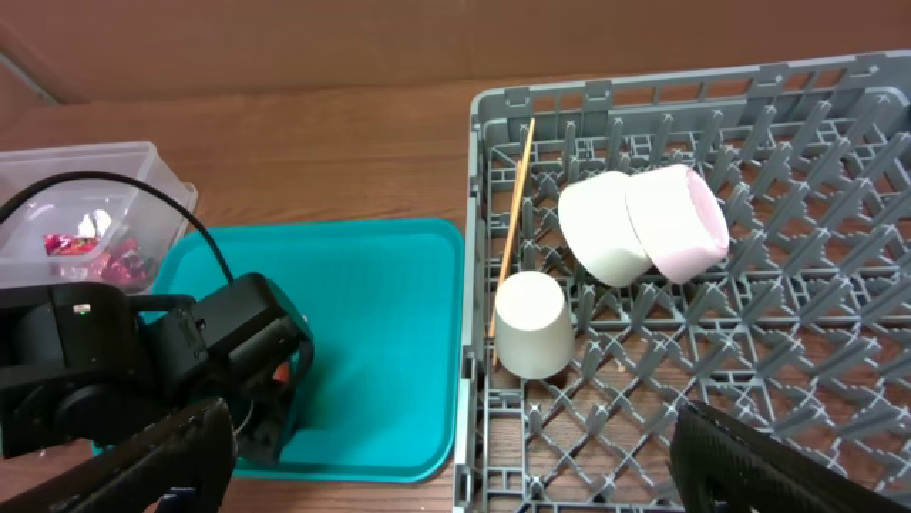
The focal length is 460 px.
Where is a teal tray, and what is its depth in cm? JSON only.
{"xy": [367, 272], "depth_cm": 57.2}
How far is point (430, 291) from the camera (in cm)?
54.4
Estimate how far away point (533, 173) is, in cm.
60.1
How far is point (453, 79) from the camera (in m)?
0.736
